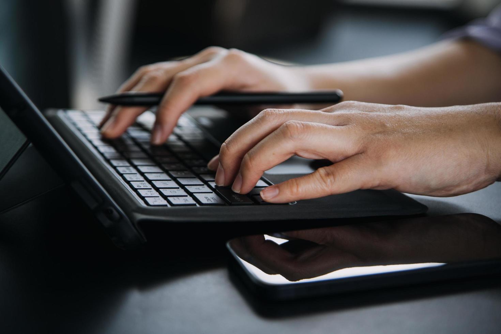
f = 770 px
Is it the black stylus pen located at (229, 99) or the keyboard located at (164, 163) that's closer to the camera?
the keyboard

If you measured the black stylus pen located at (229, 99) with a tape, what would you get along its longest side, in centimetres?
15.9 centimetres

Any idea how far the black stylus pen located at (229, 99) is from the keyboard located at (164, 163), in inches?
4.0 inches

